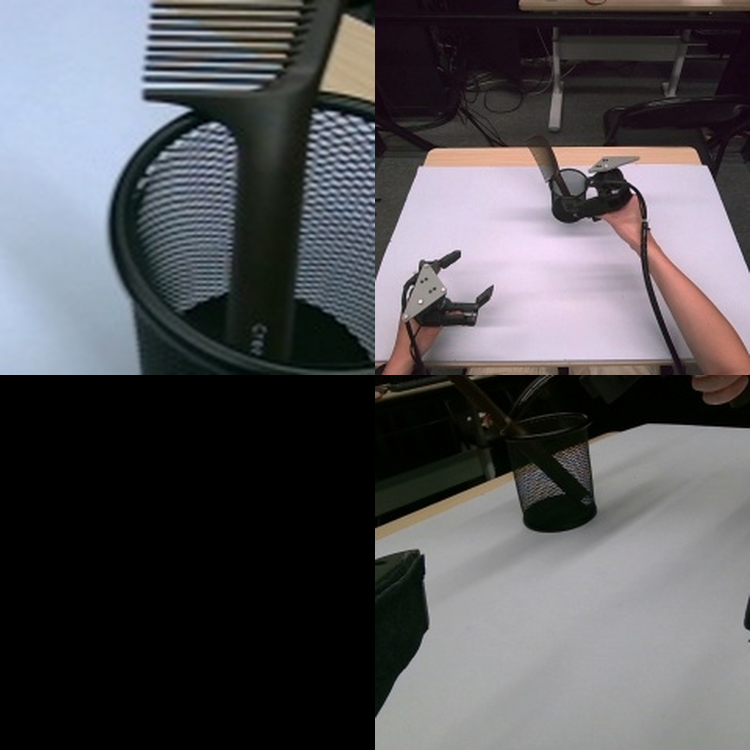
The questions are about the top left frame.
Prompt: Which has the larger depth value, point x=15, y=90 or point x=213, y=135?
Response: point x=15, y=90

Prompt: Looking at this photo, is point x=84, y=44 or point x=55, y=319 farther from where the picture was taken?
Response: point x=84, y=44

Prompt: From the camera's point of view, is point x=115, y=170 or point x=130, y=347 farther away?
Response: point x=115, y=170

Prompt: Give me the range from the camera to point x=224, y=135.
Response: 17.6 centimetres

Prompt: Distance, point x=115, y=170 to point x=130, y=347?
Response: 9.7 centimetres

